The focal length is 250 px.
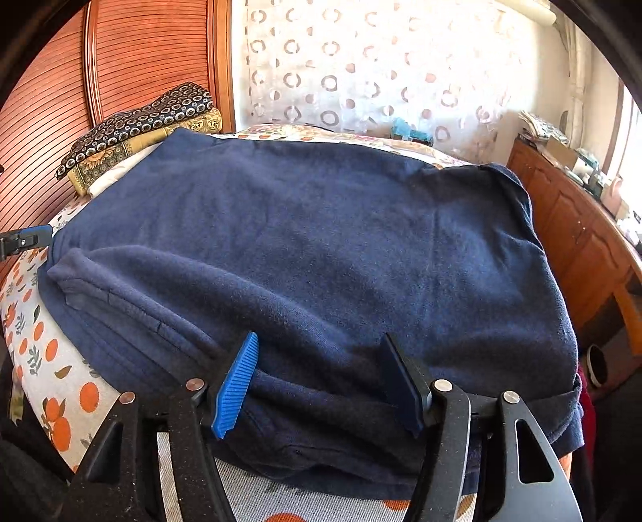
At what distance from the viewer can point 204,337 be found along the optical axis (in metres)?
0.099

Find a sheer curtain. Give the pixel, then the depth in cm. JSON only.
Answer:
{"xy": [361, 72], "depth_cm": 141.6}

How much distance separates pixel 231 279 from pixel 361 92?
2011 millimetres

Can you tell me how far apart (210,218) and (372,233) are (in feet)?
0.407

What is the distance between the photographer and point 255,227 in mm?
175

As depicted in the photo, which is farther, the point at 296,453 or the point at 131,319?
the point at 131,319

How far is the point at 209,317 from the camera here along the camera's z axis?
0.111 meters

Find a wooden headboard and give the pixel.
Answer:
(120, 60)

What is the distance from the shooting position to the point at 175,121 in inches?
11.06

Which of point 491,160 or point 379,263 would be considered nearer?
point 379,263

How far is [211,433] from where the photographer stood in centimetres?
5.5

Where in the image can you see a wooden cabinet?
(581, 233)

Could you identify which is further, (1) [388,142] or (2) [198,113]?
(1) [388,142]

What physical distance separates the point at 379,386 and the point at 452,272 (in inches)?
3.84

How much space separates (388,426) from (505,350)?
0.083 m

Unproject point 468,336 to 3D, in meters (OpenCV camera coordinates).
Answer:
(0.082, 0.036, 0.119)

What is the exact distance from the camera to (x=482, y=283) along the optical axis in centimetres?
14.6

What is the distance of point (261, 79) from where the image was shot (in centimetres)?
162.2

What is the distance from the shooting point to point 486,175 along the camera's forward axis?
215 millimetres

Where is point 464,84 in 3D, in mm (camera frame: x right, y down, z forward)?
(1040, -1369, 1206)
